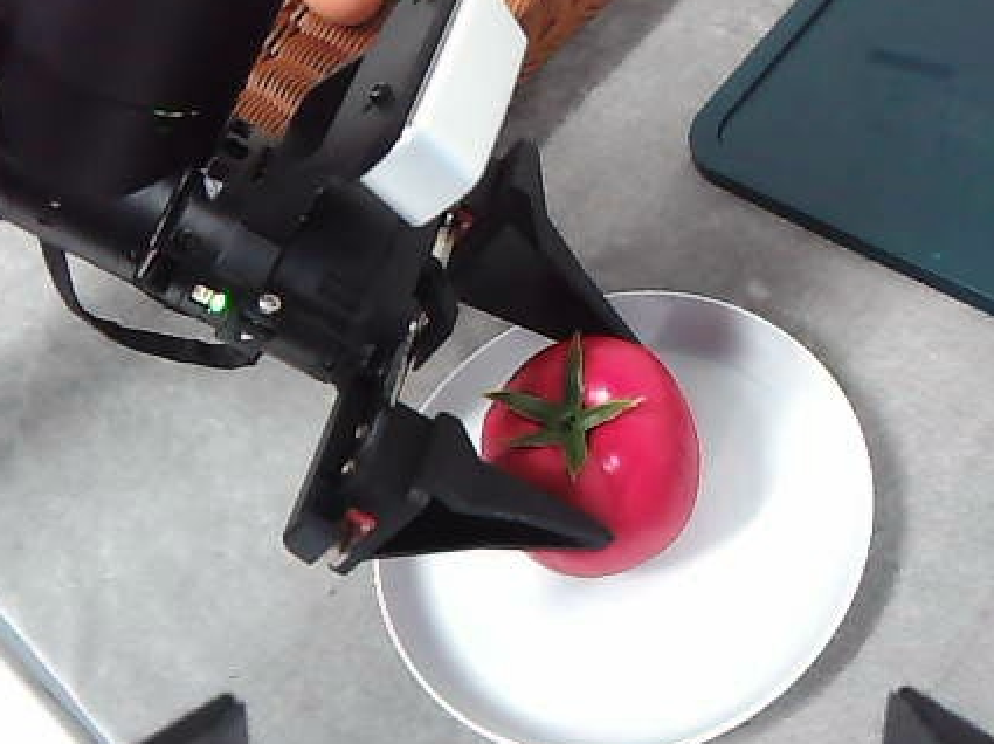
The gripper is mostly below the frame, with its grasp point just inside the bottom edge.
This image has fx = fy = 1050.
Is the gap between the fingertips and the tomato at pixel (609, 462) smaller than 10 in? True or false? true
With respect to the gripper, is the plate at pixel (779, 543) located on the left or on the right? right
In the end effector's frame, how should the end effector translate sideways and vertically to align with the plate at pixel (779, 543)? right 0.075 m, down 0.087 m
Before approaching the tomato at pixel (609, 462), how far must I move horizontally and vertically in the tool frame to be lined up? right 0.013 m, down 0.044 m
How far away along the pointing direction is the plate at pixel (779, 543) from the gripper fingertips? 0.234 m
